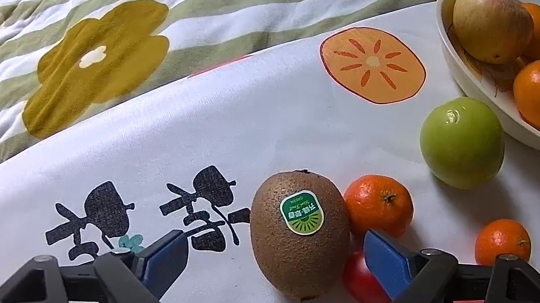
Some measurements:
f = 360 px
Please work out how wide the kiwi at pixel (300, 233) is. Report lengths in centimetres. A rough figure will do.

The kiwi at pixel (300, 233) is roughly 5 centimetres across.

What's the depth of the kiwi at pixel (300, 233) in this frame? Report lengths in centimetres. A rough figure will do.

Relative to the camera, the kiwi at pixel (300, 233) sits at a depth of 16 centimetres.

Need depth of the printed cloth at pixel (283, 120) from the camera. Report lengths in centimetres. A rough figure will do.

From the viewpoint of this photo, the printed cloth at pixel (283, 120) is 23 centimetres away.

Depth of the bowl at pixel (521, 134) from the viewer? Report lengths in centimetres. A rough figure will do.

The bowl at pixel (521, 134) is at a depth of 21 centimetres.

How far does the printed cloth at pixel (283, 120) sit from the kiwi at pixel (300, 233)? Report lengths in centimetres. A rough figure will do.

A straight line from the kiwi at pixel (300, 233) to the printed cloth at pixel (283, 120) would be 10 centimetres long.

